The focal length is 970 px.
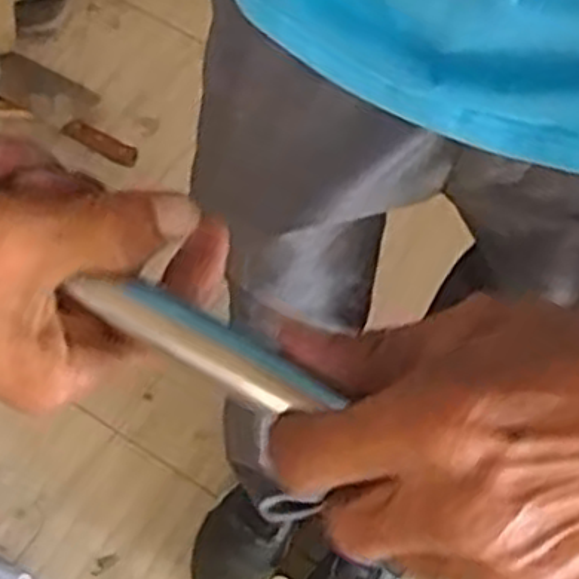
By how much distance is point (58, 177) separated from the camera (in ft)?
0.986

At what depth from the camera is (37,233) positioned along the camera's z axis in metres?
0.276

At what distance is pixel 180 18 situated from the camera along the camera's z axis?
5.637 ft

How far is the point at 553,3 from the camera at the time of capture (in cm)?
41.5

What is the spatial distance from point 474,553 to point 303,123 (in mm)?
368

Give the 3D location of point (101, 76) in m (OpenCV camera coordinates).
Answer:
(-0.322, -0.365, 1.643)

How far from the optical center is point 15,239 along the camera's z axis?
272 millimetres

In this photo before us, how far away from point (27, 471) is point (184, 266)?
3.022ft

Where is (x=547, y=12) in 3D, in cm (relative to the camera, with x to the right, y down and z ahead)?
(11.1, -11.9, 42.0)

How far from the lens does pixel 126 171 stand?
4.594ft

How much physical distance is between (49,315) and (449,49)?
276 mm

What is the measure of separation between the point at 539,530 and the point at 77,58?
4.957 feet

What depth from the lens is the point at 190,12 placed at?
173.3cm

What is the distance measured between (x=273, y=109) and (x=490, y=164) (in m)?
0.130

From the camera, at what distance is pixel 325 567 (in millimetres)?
1101

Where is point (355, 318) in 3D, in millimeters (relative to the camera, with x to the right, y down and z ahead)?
(54, 23, 794)

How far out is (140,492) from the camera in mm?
1161

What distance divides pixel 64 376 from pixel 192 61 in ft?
4.894
